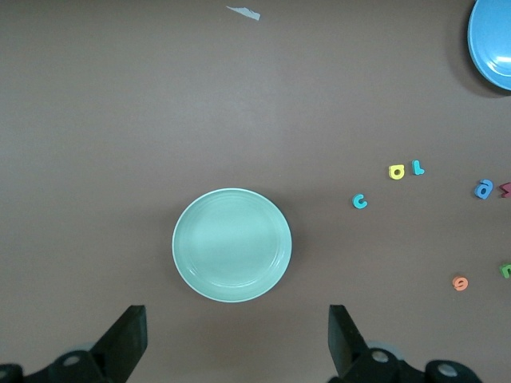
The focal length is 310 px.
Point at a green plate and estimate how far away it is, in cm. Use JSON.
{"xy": [231, 239], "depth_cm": 53.4}
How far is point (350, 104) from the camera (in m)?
0.516
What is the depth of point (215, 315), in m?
0.555
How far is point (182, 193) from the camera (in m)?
0.521
